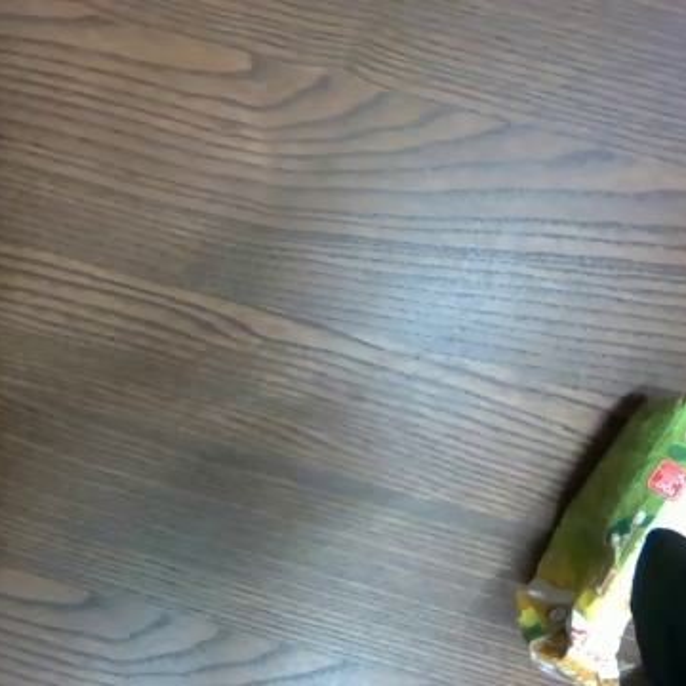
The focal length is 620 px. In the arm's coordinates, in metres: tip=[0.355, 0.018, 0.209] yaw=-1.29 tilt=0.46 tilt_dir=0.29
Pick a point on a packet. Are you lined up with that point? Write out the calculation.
Packet: pixel (685, 469)
Where the gripper would land: (299, 413)
Gap right in the picture: about 0.166 m
Gap up in the picture: about -0.019 m
Picture right, in the arm's axes = (cos(yaw), sin(yaw)) = (cos(-1.29), sin(-1.29)) = (0.277, -0.961)
Picture up, in the arm's axes = (-sin(yaw), cos(yaw)) = (0.961, 0.277)
Move = gap right * picture right + gap up * picture up = 0.166 * (0.277, -0.961) + (-0.019) * (0.961, 0.277) = (0.028, -0.165) m
New position = tip + move = (0.355, 0.018) + (0.028, -0.165) = (0.383, -0.147) m
Length of the move = sqrt(0.028^2 + (-0.165)^2) = 0.167 m
Lined up (within 0.02 m)? 0.167 >= 0.02, so no
